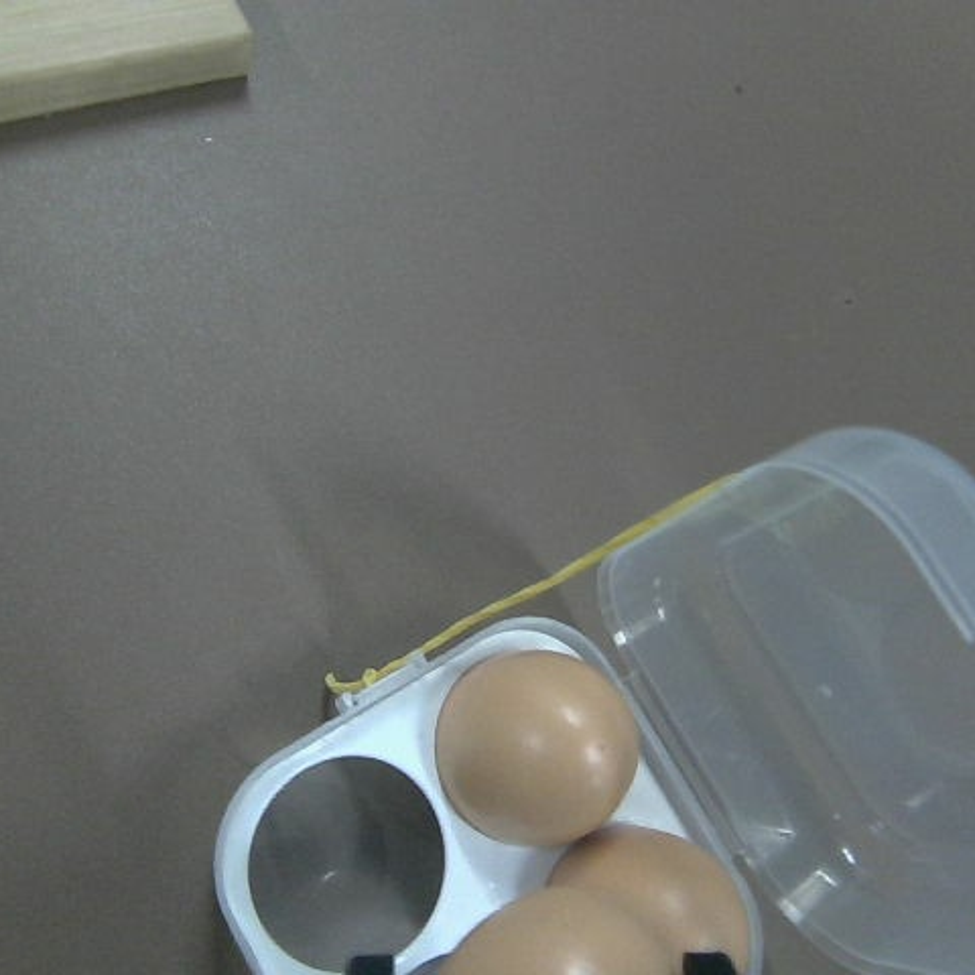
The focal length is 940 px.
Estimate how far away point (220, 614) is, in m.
0.237
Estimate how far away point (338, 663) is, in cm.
24.2
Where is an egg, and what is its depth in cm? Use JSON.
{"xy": [537, 736], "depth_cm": 19.2}
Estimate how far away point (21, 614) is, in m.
0.221
